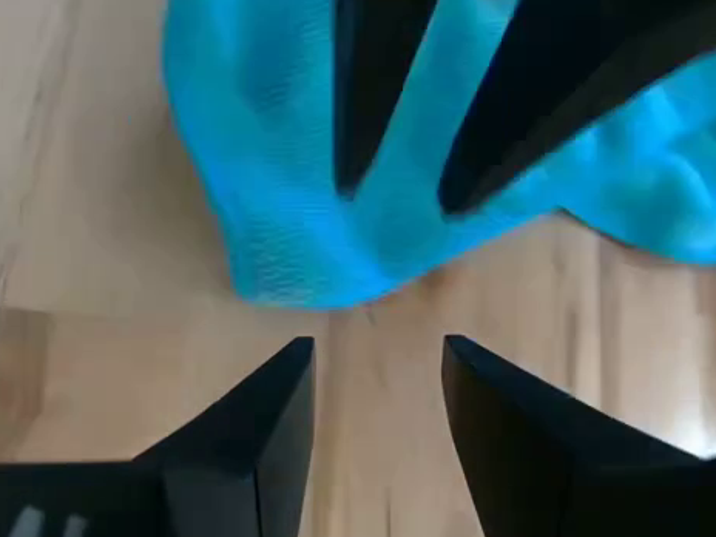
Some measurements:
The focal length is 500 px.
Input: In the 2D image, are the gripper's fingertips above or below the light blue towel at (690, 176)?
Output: In the 2D image, the gripper's fingertips are below the light blue towel at (690, 176).
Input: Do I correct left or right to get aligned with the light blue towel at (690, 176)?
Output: The answer is right.
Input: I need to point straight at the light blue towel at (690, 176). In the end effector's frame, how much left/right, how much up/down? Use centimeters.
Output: Shift 11.4cm right and 2.6cm up.
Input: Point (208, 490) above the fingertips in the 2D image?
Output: No.
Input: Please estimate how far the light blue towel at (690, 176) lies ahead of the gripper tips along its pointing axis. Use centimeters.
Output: Something like 7.9cm.
